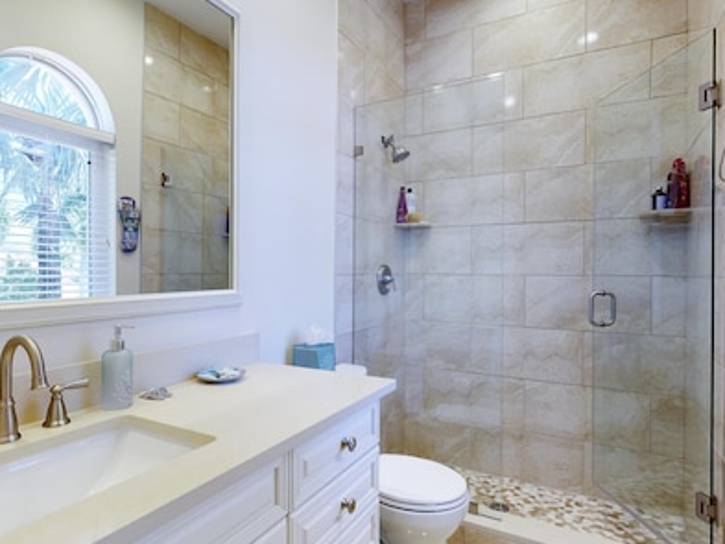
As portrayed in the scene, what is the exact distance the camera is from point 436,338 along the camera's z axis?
2.69 m

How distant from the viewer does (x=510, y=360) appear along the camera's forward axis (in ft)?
8.41

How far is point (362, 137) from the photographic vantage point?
2402 mm

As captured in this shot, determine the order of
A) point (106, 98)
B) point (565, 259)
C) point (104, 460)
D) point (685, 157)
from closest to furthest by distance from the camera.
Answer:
1. point (104, 460)
2. point (106, 98)
3. point (685, 157)
4. point (565, 259)

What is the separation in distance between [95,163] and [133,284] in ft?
1.10

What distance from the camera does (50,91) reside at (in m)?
1.14

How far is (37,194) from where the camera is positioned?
113cm

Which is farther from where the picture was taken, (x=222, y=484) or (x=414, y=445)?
(x=414, y=445)

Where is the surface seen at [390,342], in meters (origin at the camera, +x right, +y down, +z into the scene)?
(0.15, 0.38, 2.62)

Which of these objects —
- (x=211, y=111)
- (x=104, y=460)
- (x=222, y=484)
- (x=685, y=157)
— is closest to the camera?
(x=222, y=484)

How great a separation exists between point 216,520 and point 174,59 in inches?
50.9

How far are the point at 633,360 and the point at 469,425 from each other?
0.90 metres

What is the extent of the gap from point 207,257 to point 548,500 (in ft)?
6.56

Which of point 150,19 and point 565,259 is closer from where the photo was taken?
point 150,19

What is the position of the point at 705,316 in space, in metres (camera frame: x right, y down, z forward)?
(1.30, 0.16, 1.80)

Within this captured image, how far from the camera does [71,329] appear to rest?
1152mm

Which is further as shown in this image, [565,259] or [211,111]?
[565,259]

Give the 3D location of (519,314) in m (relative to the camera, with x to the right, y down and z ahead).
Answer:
(0.83, 0.22, 2.53)

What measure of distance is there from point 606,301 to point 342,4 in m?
1.92

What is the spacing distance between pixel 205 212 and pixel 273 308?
0.45 metres

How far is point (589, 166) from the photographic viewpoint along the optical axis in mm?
2371

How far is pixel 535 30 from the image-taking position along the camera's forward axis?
98.8 inches

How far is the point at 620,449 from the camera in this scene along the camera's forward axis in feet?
7.57
